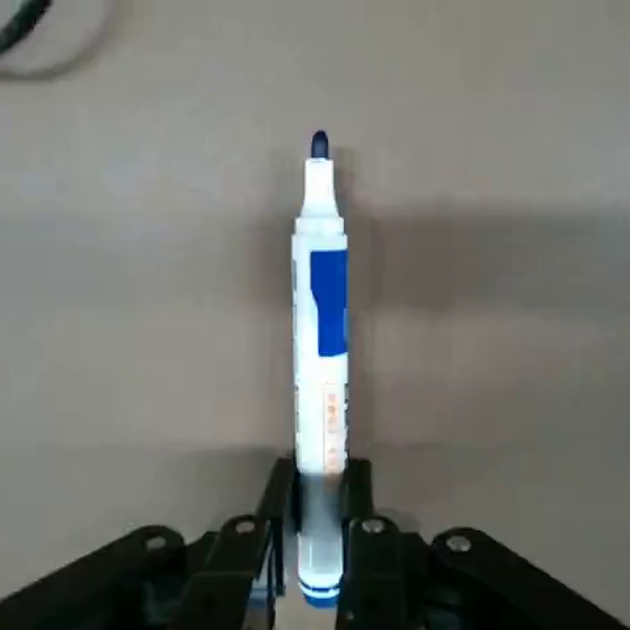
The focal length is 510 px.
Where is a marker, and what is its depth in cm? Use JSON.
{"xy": [318, 243], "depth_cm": 12.9}
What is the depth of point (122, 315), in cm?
15.9
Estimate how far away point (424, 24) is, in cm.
14.5
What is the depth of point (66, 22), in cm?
14.4
